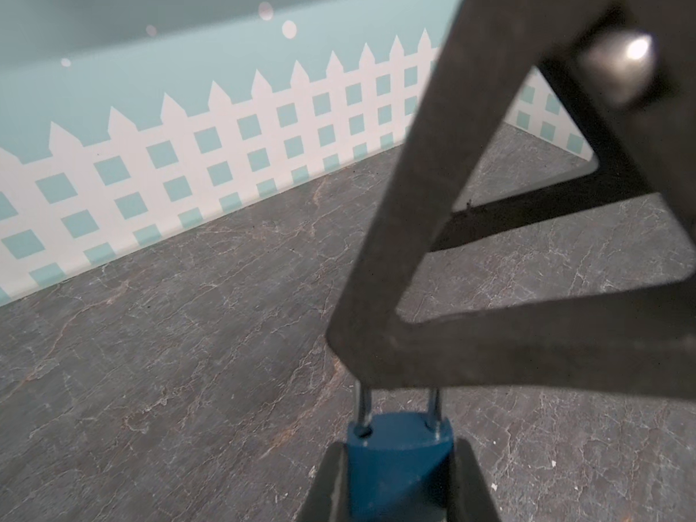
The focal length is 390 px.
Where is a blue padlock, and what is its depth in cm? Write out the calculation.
Position in the image: (399, 444)
Edge pixels: (347, 454), (447, 464)
Size in the image = sqrt((447 - 347)^2 + (464 - 454)^2) = 100 px
True size: about 2.2 cm
Distance from the camera = focal length * true size / size in the image = 390 * 2.2 / 100 = 8.6 cm
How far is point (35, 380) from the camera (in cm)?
38.0
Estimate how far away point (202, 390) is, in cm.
36.7
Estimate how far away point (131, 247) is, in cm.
54.9
